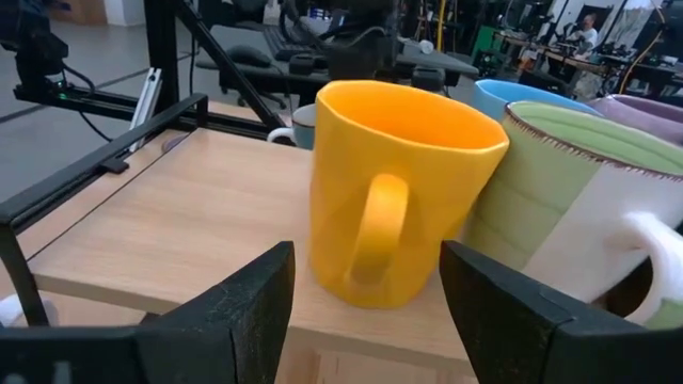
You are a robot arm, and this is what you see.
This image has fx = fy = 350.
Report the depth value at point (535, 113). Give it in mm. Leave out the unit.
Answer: 188
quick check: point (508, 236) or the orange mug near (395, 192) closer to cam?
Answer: orange mug near (395, 192)
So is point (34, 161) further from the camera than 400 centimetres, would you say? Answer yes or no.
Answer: no
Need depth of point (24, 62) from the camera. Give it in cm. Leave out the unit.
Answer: 59.8
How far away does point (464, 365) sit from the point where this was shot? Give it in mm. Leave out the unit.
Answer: 167
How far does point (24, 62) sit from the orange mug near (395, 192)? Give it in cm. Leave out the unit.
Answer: 77.7
